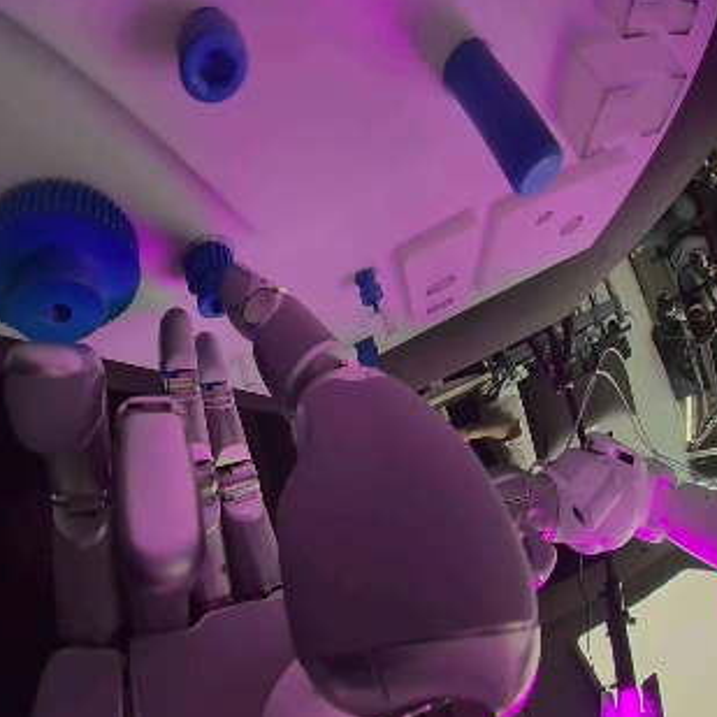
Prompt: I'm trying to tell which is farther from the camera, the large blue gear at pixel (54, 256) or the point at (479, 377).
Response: The point at (479, 377)

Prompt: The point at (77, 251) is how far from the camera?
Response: 6.9 cm

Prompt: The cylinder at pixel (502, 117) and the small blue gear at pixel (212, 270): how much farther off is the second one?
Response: 3.9 cm

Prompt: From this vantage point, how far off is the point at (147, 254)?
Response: 10.3 cm

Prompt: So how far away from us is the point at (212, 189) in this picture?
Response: 9.7 cm

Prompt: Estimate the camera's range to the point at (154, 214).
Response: 9.1 cm

